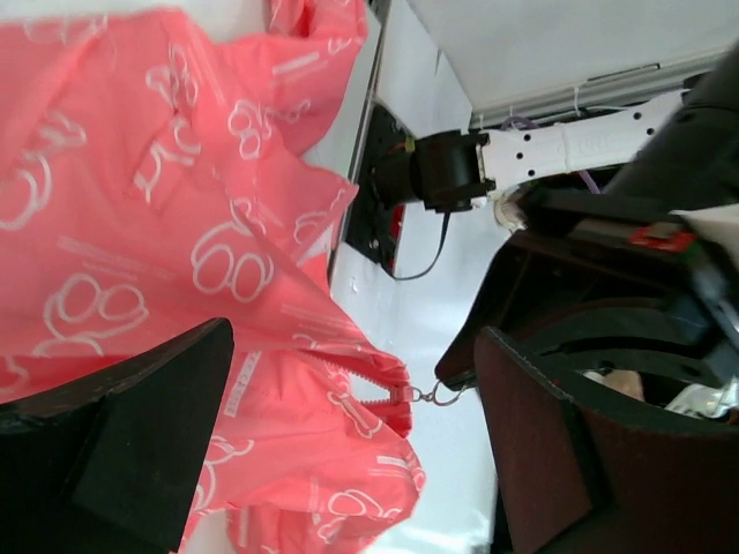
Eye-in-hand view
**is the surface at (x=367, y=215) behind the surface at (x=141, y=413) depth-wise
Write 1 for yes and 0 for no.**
1

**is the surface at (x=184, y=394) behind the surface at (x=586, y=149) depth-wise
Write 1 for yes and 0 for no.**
0

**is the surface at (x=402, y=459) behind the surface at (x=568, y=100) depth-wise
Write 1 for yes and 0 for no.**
0

